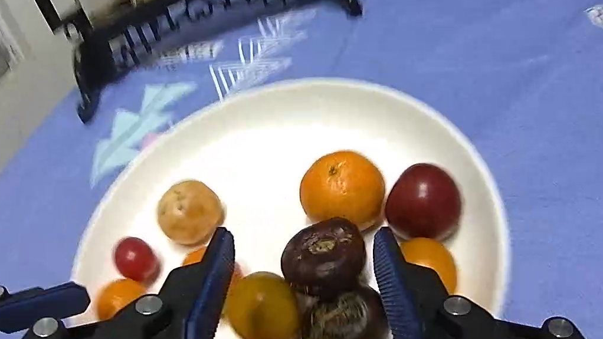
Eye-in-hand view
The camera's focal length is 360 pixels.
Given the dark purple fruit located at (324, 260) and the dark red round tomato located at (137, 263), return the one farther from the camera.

The dark red round tomato is farther.

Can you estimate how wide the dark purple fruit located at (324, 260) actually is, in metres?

It measures about 0.040m.

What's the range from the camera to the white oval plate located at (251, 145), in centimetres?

The depth is 27.3cm.

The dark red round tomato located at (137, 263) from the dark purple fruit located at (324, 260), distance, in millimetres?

~122mm

